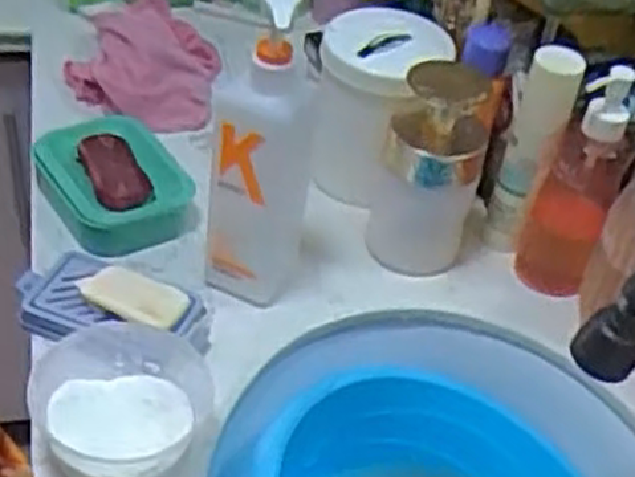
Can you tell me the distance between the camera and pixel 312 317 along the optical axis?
2.764ft

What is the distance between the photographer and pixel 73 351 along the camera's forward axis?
2.443ft

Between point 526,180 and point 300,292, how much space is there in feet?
0.691

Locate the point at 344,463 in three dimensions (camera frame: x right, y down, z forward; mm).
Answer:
(21, 182, 843)

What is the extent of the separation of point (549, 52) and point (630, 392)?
0.273 m

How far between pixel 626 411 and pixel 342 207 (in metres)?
0.298

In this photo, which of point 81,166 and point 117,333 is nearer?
point 117,333

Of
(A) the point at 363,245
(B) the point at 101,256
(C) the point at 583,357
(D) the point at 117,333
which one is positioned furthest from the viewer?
(A) the point at 363,245

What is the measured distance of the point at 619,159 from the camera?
0.823m

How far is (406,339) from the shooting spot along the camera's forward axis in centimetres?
87.0

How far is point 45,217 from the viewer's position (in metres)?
0.862

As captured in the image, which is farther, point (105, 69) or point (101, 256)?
point (105, 69)

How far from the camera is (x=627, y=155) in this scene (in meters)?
0.824

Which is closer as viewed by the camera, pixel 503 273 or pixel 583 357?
pixel 583 357

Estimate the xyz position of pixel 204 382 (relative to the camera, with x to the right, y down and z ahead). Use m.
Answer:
(-0.078, 0.100, 0.726)

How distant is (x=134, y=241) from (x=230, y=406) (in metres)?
0.167

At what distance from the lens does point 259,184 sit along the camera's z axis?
76.4 cm

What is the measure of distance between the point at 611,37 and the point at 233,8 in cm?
41.5

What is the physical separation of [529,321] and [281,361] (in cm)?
21.2

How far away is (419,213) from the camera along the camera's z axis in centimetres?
91.9

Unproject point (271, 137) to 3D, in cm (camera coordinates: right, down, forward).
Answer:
(-3.2, -7.1, 73.7)

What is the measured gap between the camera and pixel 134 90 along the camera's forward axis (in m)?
0.971

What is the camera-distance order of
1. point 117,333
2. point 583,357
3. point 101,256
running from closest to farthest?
1. point 583,357
2. point 117,333
3. point 101,256
